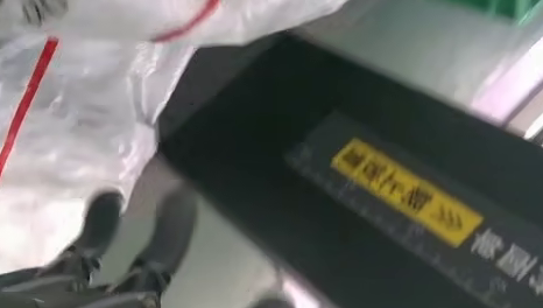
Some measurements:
Of the spot at pixel column 197, row 273 and the spot at pixel column 523, row 156, the lower depth value goes to the spot at pixel column 523, row 156.
The straight-line distance between the spot at pixel column 270, row 210 and the spot at pixel column 190, row 134 is 3.8 inches.
The distance between the lens and the spot at pixel column 463, row 284 is 10.4 inches.
The spot at pixel column 190, row 134 lies at roughly 14.8 inches from the camera.
The picture puts the spot at pixel column 199, row 271 at a depth of 22.0 inches.
The spot at pixel column 235, row 103 sits 15.1 inches from the camera.
The distance from the camera to the spot at pixel column 270, row 210 is 12.5 inches.
